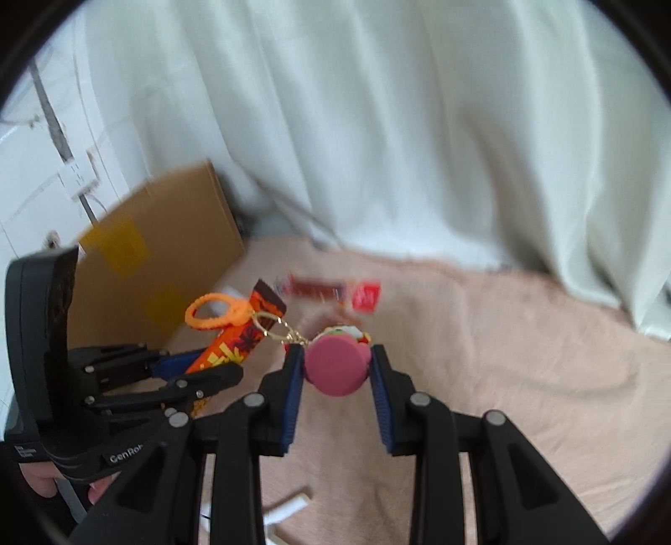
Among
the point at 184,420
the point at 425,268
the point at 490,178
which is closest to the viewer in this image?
the point at 184,420

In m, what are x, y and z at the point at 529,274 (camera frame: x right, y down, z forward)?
(0.228, -0.012, 0.239)

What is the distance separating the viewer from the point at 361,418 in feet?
0.598

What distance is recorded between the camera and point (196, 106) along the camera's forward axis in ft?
0.784

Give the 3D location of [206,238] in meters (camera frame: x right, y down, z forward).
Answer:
(-0.171, -0.062, 0.307)

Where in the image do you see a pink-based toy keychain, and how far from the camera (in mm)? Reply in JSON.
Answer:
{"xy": [336, 369], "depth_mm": 104}

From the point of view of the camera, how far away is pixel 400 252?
0.319 metres

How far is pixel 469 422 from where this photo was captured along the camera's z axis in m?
0.067

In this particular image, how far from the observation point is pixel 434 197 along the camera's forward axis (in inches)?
11.20

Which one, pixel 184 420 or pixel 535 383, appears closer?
pixel 184 420

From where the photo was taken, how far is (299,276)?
0.321 m

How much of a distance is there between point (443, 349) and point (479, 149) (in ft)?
0.615

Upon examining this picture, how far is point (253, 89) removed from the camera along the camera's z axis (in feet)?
0.678

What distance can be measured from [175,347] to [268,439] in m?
0.275

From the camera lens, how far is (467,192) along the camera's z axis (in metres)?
0.247

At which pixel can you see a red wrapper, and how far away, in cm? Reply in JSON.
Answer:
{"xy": [319, 289], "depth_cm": 28.8}

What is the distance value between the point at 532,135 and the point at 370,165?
185 mm

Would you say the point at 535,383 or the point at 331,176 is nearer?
the point at 535,383

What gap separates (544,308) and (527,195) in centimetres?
12.3
